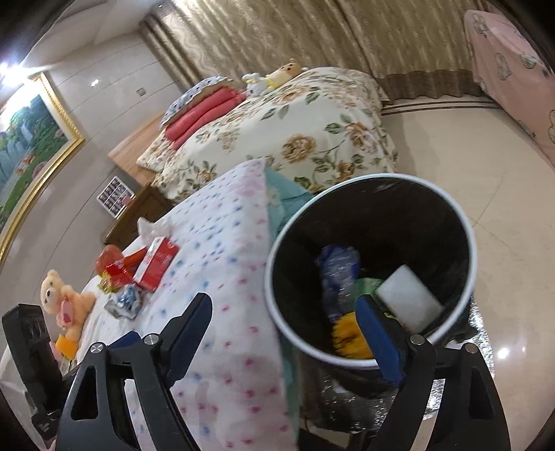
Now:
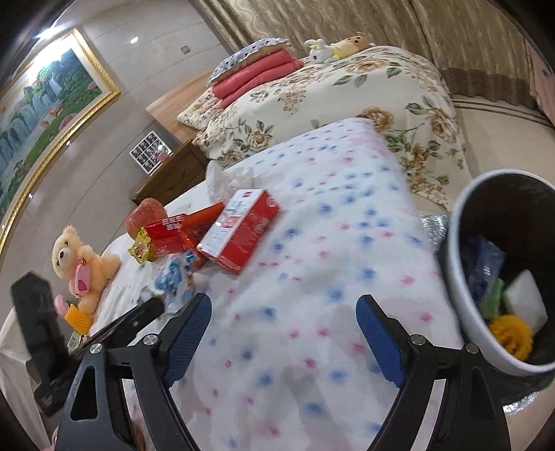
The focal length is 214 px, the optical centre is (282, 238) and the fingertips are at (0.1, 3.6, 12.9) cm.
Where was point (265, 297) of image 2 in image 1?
[162, 304]
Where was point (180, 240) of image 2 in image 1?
[127, 275]
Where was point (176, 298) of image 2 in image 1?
[131, 311]
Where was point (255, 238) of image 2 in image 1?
[164, 268]
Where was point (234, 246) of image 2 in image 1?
[150, 275]
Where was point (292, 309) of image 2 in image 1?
[171, 308]
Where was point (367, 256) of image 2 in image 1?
[205, 274]
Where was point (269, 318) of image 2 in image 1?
[163, 314]
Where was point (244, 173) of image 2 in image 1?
[163, 224]
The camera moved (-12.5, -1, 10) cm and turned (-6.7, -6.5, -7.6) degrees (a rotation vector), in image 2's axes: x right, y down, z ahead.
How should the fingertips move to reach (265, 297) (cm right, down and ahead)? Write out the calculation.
In image 1: (162, 304)
Lens distortion: too large to triangulate
Estimated depth ≈ 16.9 cm
Right of the camera = (x - centre x) · depth / focal length = (265 - 282) · 16.9 / 214 = -1.3 cm
Down from the camera = (y - centre y) · depth / focal length = (297 - 238) · 16.9 / 214 = 4.7 cm
Offset = (right, down, depth) - fingertips = (-1.3, 4.7, 16.9) - (0.1, 3.6, 12.9) = (-1.4, 1.1, 4.0) cm
Between the fingers? no
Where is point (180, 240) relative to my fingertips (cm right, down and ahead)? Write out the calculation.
In image 1: (127, 275)
Lens distortion: too large to triangulate
Estimated depth ≈ 25.8 cm
Right of the camera ≈ -13.2 cm
Down from the camera ≈ 0.3 cm
Offset = (right, down, depth) - fingertips = (-13.2, 0.3, 25.8) - (0.1, 3.6, 12.9) = (-13.3, -3.3, 12.9) cm
Between the fingers? no
